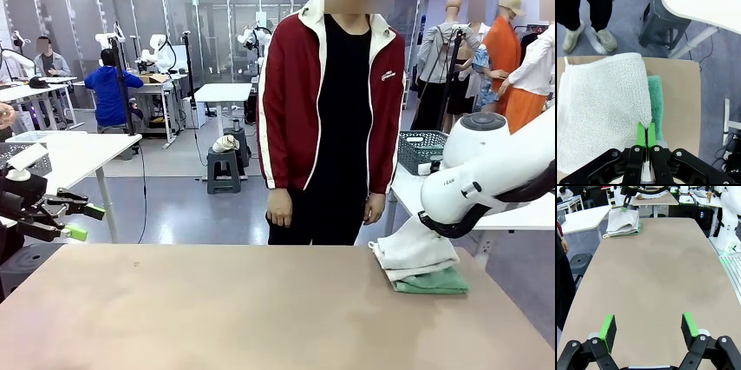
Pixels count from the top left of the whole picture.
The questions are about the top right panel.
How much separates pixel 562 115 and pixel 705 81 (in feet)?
4.297

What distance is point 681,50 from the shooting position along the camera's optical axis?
859 mm

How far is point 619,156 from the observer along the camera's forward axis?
0.306 feet

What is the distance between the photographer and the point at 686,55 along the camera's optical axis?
49.80 inches

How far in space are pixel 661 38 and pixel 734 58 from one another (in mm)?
914

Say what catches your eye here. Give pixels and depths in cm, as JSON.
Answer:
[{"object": "stool", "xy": [662, 22], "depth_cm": 81.6}, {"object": "green towel", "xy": [655, 97], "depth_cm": 24.6}, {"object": "cream towel", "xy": [603, 106], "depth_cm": 17.1}]

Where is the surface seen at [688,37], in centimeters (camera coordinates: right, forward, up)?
(39.6, 127.8, 54.1)

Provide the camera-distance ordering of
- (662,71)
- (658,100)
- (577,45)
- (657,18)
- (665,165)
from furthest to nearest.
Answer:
(577,45), (657,18), (662,71), (658,100), (665,165)

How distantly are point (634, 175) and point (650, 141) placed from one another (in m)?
0.043

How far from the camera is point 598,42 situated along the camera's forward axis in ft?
3.619

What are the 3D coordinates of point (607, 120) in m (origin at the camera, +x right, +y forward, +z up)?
(-0.052, 0.170, -0.036)

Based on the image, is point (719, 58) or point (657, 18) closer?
point (657, 18)

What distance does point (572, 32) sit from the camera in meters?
0.909

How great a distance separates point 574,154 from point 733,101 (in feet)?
5.191

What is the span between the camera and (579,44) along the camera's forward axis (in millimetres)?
1069

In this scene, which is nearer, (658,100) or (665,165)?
(665,165)

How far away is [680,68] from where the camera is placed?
284 millimetres

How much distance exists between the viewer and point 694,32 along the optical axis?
129.4cm
